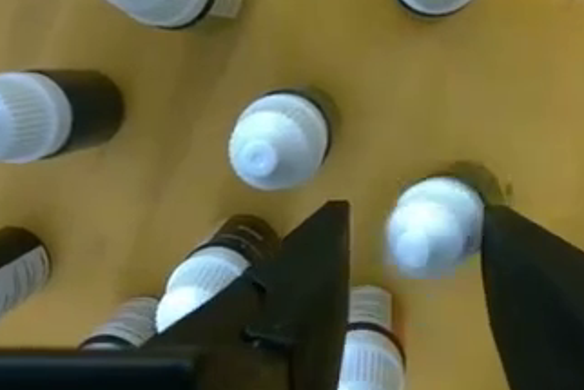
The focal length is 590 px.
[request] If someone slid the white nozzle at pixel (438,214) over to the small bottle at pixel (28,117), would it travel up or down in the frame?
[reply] Up.
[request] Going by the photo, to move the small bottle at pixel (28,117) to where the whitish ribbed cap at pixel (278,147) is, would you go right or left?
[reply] Right.
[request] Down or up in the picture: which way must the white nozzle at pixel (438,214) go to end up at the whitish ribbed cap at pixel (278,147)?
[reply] Up.
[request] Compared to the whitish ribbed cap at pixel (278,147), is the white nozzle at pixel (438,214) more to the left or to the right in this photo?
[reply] Right.
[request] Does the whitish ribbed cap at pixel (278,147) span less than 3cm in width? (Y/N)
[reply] Y.
